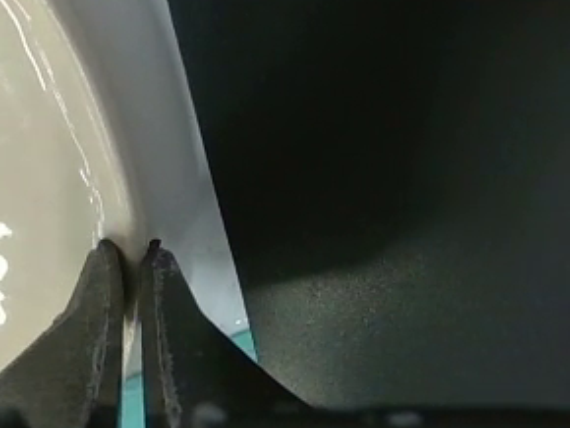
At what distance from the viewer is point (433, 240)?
135mm

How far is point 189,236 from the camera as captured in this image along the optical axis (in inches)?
5.83

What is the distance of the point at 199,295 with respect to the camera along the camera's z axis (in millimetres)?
158

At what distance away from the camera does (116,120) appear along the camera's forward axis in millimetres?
133

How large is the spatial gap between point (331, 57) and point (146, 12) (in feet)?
0.102

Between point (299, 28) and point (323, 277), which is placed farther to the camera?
point (323, 277)

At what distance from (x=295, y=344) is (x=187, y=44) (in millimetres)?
64

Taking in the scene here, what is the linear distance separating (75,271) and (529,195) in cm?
8.3

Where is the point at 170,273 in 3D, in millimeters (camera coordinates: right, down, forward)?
(-19, 10, 126)

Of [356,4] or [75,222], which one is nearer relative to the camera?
[356,4]

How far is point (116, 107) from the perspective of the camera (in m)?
0.133

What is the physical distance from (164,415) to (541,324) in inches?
3.42

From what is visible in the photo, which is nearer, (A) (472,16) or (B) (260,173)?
(A) (472,16)

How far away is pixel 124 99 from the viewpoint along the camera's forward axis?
132mm

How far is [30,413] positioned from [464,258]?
8.4cm

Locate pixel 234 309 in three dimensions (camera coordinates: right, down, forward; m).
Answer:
(-0.011, 0.019, 0.160)

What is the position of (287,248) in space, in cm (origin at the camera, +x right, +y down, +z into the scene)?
(0.0, 0.6, 14.1)

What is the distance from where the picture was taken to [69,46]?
12.2cm

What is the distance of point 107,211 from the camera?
0.457ft

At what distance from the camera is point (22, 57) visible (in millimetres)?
124
